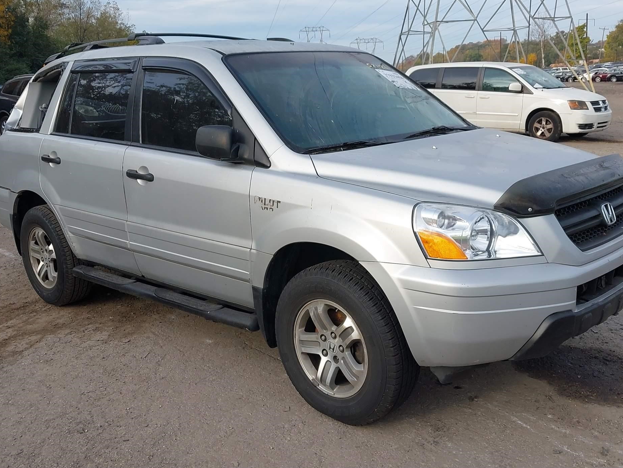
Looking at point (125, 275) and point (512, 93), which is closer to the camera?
point (125, 275)

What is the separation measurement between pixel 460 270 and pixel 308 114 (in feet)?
4.85

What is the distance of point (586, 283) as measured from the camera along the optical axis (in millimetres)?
3295

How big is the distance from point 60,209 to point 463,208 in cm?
322

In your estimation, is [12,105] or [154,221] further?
[12,105]

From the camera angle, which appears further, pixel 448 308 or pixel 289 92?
pixel 289 92

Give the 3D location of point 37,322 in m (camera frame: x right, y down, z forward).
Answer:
(-2.05, 0.66, 5.31)

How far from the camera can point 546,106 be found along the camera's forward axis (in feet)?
49.2

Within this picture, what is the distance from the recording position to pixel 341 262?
3.45 meters

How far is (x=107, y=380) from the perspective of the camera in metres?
4.25

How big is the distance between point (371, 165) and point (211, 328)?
2065 millimetres

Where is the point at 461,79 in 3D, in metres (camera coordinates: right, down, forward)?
(3.38, -3.48, 15.79)

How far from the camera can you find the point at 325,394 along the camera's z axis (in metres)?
3.62

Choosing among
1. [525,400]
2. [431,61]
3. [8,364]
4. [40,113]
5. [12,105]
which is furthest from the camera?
[431,61]

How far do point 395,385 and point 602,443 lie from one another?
3.32 ft

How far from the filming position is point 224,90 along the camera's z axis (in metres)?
4.03

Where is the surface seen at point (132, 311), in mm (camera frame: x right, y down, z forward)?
(-1371, 592, 5437)

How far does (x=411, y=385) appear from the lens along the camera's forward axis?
338 centimetres

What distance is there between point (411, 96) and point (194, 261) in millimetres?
1844

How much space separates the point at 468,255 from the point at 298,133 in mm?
1291

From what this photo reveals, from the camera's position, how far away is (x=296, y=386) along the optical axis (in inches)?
148

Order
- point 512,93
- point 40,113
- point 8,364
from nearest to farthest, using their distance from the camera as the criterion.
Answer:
point 8,364 < point 40,113 < point 512,93

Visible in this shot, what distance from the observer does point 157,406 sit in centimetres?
389
